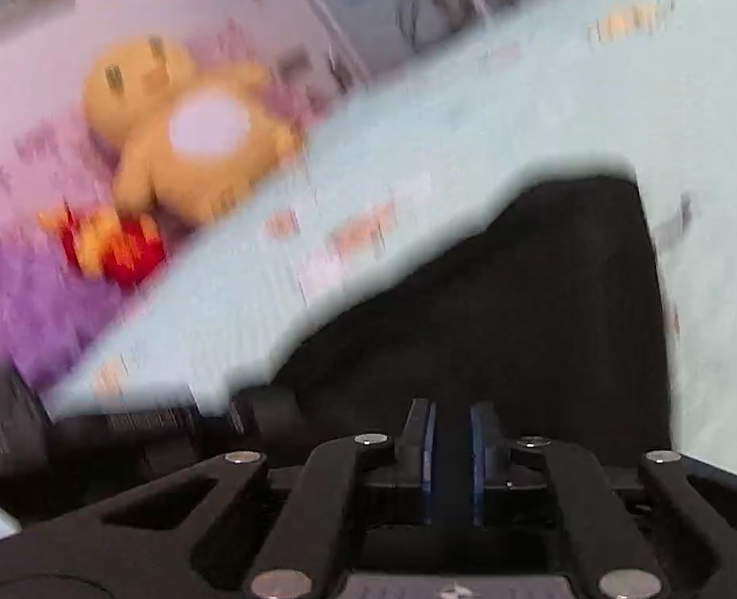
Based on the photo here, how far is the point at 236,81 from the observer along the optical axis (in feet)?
5.195

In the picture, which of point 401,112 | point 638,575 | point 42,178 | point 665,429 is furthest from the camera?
point 42,178

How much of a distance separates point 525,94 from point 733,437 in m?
0.610

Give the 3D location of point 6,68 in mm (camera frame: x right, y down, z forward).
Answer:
(-1140, -673, 1477)

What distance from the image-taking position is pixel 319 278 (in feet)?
1.956

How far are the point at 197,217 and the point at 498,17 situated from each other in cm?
167.1

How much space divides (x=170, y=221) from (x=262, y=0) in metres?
1.394

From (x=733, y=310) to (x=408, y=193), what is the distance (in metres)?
0.460

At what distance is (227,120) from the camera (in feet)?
4.853

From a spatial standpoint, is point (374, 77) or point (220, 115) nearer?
point (220, 115)

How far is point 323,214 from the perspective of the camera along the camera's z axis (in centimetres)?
81.0

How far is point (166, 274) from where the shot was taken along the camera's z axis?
1.324 metres

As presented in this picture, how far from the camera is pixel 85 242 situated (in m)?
1.292

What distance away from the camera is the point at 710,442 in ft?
0.555

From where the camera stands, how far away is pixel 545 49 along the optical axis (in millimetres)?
836

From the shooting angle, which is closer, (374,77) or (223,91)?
(223,91)

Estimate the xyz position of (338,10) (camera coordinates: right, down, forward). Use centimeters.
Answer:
(-18.2, -138.0, 262.8)

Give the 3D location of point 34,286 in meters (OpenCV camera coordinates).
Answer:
(-0.756, -0.020, 1.186)

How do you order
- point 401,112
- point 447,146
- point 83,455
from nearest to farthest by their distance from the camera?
1. point 83,455
2. point 447,146
3. point 401,112

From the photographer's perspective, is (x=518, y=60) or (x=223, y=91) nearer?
(x=518, y=60)

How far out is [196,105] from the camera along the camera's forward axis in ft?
4.827

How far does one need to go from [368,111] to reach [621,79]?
3.080ft

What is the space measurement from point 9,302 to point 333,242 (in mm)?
892
